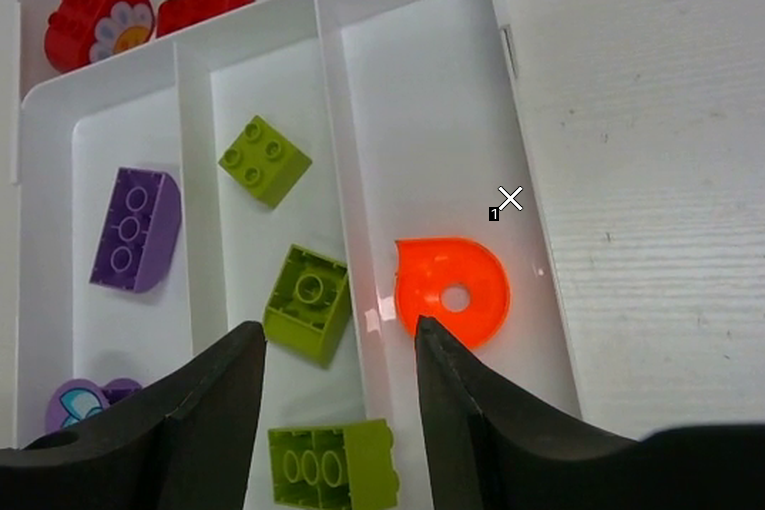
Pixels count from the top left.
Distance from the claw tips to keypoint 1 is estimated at 13 centimeters.
